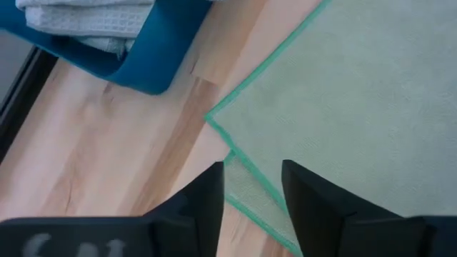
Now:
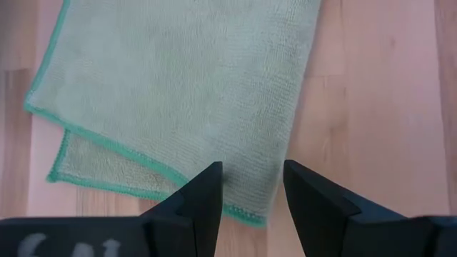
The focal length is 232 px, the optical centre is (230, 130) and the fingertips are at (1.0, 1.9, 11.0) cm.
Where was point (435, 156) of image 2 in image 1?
out of view
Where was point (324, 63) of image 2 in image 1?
out of view
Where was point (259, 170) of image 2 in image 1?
out of view
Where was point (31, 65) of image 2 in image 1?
[221, 84]
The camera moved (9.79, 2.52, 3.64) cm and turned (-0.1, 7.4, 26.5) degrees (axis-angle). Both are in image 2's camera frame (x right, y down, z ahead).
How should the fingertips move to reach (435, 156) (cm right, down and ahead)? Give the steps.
In image 1: out of view, so can't triangulate
Depth by eye ≈ 11.2 cm
Right of the camera ≈ 10.1 cm
Down from the camera ≈ 1.3 cm
Offset = (right, down, depth) - fingertips = (10.1, 1.3, 11.2) - (1.0, 1.9, 11.0) = (9.1, -0.6, 0.2) cm
Between the fingers? no
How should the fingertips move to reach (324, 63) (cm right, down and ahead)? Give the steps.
In image 1: out of view, so can't triangulate
Depth by eye ≈ 12.8 cm
Right of the camera = (x - centre x) * depth / focal length = (324 - 230) * 12.8 / 232 = 5.2 cm
Down from the camera = (y - centre y) * depth / focal length = (63 - 130) * 12.8 / 232 = -3.7 cm
Offset = (right, down, depth) - fingertips = (5.2, -3.7, 12.8) - (1.0, 1.9, 11.0) = (4.2, -5.6, 1.8) cm
Between the fingers? no
